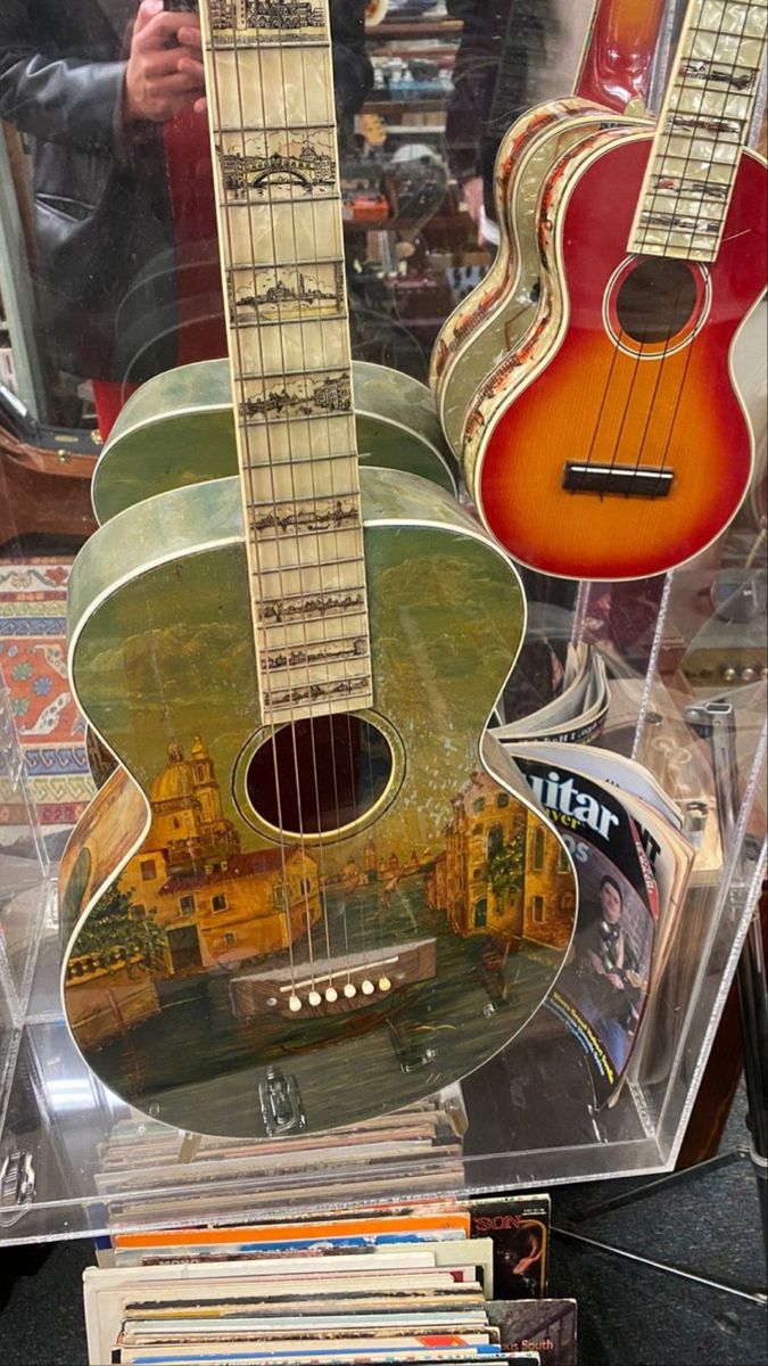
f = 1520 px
The ukulele bridge at pixel (618, 479) lies at roughly 98.3 cm from the camera.
In camera coordinates, the point at (116, 48) has a depth of 92.2 cm.
From the viewpoint of this photo, the magazine cover at pixel (600, 921) is 109.8 cm away.
From the lens, the point at (395, 938) is about 98.9 cm away.
The direct distance between the ukulele bridge at pixel (618, 479) and the magazine cover at pixel (600, 921) works out to 32.4 cm.
The point at (66, 365) is at a depth of 105.8 cm.
Along the camera's viewing axis, the point at (179, 644) is 87.3 cm out.
